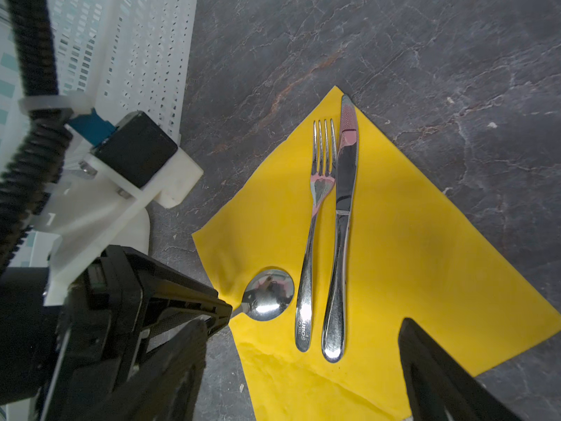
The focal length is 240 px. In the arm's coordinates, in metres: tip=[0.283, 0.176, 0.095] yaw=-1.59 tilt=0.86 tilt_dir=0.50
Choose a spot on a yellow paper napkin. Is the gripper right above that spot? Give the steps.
Yellow paper napkin: pixel (426, 255)
Spot straight below the gripper: (357, 305)
Error right in the picture ≈ 0.046 m
Error up in the picture ≈ 0.031 m
Picture right, in the arm's axes = (cos(yaw), sin(yaw)) = (cos(-1.59), sin(-1.59)) = (-0.019, -1.000)
Picture up, in the arm's axes = (-sin(yaw), cos(yaw)) = (1.000, -0.019)
Move = error right · picture right + error up · picture up = 0.046 · (-0.019, -1.000) + 0.031 · (1.000, -0.019) = (0.030, -0.047) m
Target = tip + move = (0.283, 0.176) + (0.030, -0.047) = (0.313, 0.129) m
Distance to move = √(0.030² + (-0.047)²) = 0.056 m
Lined up (within 0.02 m)? 0.056 ≥ 0.02, so no
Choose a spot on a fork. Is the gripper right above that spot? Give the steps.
Fork: pixel (315, 204)
Spot straight below the gripper: (357, 305)
Error right in the picture ≈ -0.028 m
Error up in the picture ≈ 0.070 m
Picture right, in the arm's axes = (cos(yaw), sin(yaw)) = (cos(-1.59), sin(-1.59)) = (-0.019, -1.000)
Picture up, in the arm's axes = (-sin(yaw), cos(yaw)) = (1.000, -0.019)
Move = error right · picture right + error up · picture up = -0.028 · (-0.019, -1.000) + 0.070 · (1.000, -0.019) = (0.071, 0.027) m
Target = tip + move = (0.283, 0.176) + (0.071, 0.027) = (0.354, 0.203) m
Distance to move = √(0.071² + 0.027²) = 0.076 m
Lined up (within 0.02 m)? 0.076 ≥ 0.02, so no
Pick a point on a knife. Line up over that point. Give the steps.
Knife: pixel (343, 204)
Spot straight below the gripper: (357, 305)
Error right in the picture ≈ -0.005 m
Error up in the picture ≈ 0.068 m
Picture right, in the arm's axes = (cos(yaw), sin(yaw)) = (cos(-1.59), sin(-1.59)) = (-0.019, -1.000)
Picture up, in the arm's axes = (-sin(yaw), cos(yaw)) = (1.000, -0.019)
Move = error right · picture right + error up · picture up = -0.005 · (-0.019, -1.000) + 0.068 · (1.000, -0.019) = (0.068, 0.004) m
Target = tip + move = (0.283, 0.176) + (0.068, 0.004) = (0.351, 0.180) m
Distance to move = √(0.068² + 0.004²) = 0.068 m
Lined up to begin with (within 0.02 m)? 0.068 ≥ 0.02, so no
